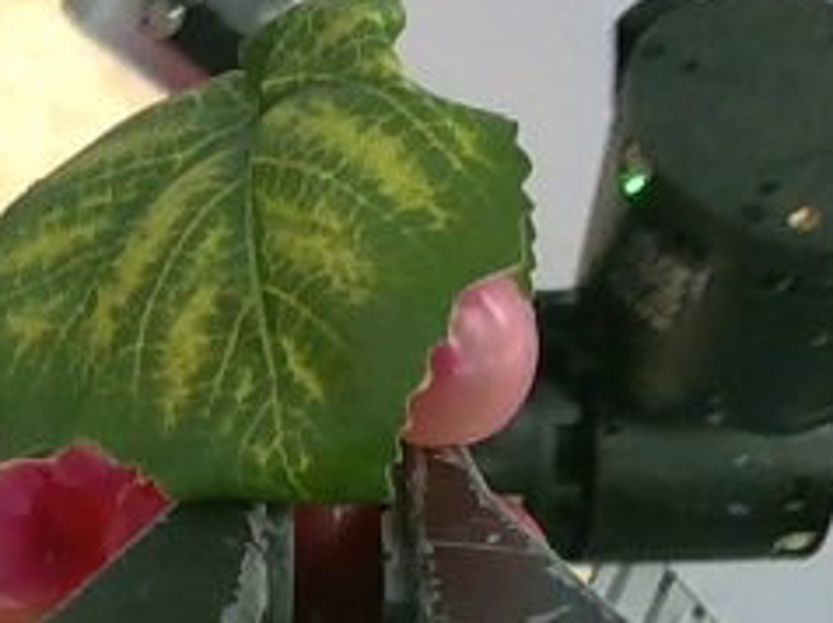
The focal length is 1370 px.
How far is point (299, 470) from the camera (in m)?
0.104
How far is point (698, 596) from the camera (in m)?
0.896
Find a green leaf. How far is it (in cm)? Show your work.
Location: (218, 295)
Edges: (56, 451), (508, 127)
Apparent size = √((508 − 56)² + (451 − 127)²) = 556 px
Physical size ≈ 4.4 cm
Distance = focal length × physical size / apparent size = 1370 × 4.4 / 556 = 10.8 cm
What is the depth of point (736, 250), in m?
0.199
